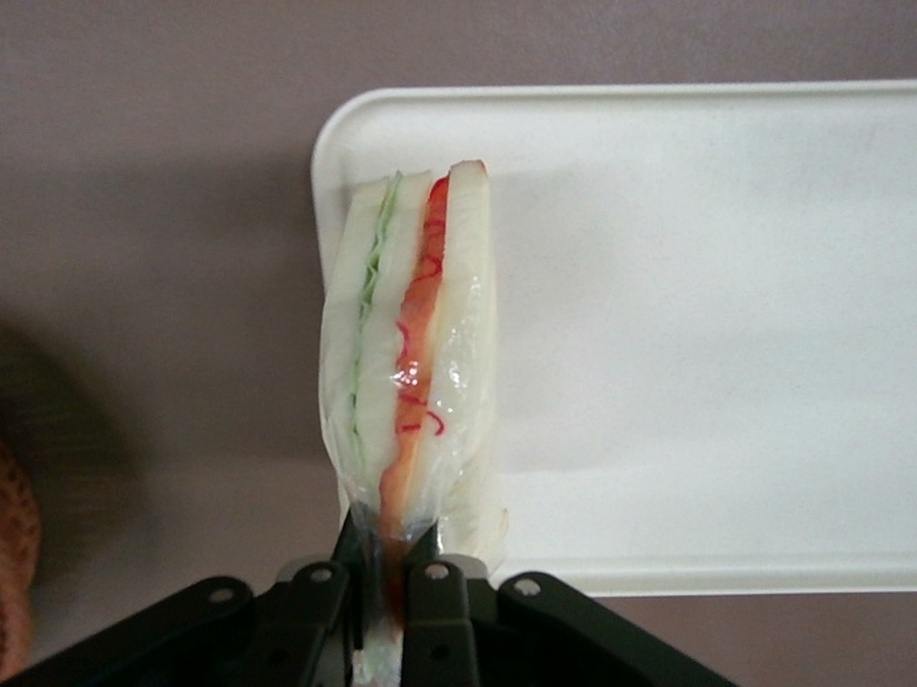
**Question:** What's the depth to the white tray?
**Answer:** Roughly 27.5 centimetres

